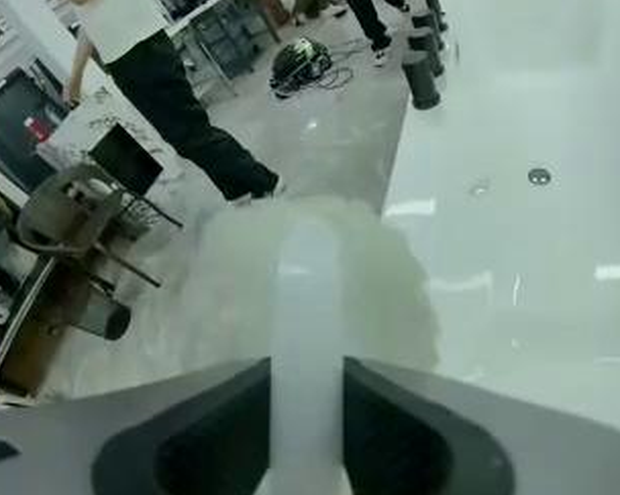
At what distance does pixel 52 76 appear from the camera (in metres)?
1.829

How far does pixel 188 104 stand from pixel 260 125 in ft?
3.209

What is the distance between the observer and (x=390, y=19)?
2064 millimetres

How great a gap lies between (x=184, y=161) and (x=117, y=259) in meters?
1.065

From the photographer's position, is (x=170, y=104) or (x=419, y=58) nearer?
(x=419, y=58)

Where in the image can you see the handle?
(304,359)

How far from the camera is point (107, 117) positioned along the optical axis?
1484 mm

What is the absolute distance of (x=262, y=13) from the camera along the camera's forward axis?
2747 mm

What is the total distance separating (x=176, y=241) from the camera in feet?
5.277

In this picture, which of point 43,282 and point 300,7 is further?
point 300,7

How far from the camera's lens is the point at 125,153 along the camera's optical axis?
5.310 ft

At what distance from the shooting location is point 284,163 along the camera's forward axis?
155.0 cm

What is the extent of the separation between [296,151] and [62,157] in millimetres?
1321

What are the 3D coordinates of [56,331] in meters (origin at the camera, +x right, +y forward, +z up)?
(-1.678, 1.699, -0.600)

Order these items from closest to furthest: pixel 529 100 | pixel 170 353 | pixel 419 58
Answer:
pixel 419 58 → pixel 529 100 → pixel 170 353

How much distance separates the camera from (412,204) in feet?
1.212

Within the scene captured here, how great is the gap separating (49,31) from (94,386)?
220.1 centimetres

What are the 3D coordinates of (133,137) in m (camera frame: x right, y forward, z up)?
(-1.083, 1.647, 0.653)
